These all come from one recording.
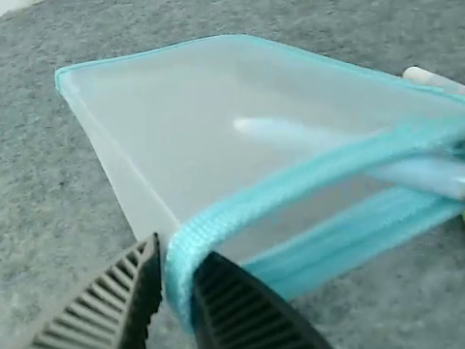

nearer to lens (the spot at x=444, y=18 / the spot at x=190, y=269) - The spot at x=190, y=269
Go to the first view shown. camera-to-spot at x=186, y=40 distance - 0.287 m
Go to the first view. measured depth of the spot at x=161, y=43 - 0.289 m
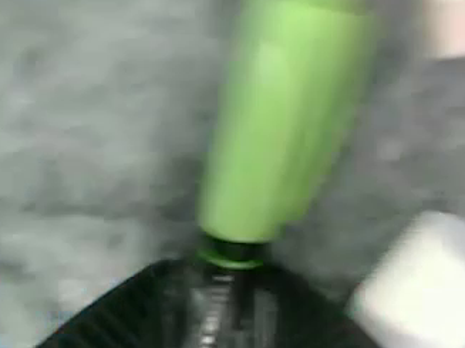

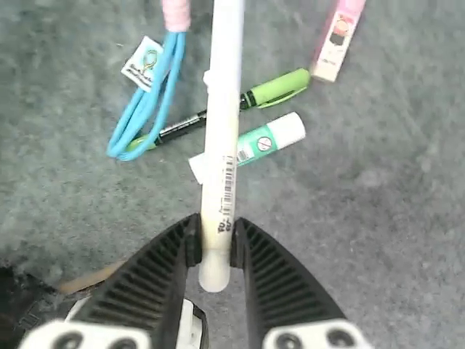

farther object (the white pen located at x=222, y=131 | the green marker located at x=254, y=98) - The green marker
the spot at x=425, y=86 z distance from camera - 0.242 m
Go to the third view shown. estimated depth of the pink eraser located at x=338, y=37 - 0.220 m
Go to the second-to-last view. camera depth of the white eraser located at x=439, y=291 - 0.111 m
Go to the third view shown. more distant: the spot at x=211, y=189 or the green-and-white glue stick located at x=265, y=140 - The green-and-white glue stick located at x=265, y=140
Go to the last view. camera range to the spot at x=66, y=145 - 0.229 m
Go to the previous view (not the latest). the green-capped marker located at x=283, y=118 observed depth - 0.101 m
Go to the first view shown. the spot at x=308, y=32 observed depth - 0.272 m
